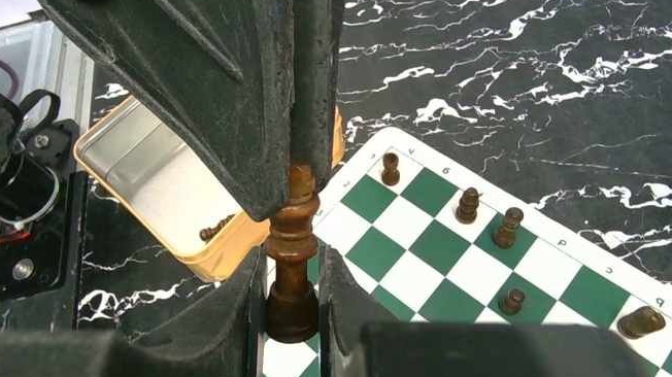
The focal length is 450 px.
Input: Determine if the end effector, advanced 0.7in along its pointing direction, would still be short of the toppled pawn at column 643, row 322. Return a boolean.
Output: True
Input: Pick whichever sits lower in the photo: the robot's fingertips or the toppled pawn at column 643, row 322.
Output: In the photo, the toppled pawn at column 643, row 322 appears lower than the robot's fingertips.
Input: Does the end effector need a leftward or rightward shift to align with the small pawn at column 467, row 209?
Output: Right!
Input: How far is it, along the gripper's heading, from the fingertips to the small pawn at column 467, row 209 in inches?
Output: Close to 5.5in.
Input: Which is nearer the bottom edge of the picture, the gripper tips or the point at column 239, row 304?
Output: The point at column 239, row 304 is nearer the bottom of the picture than the gripper tips.
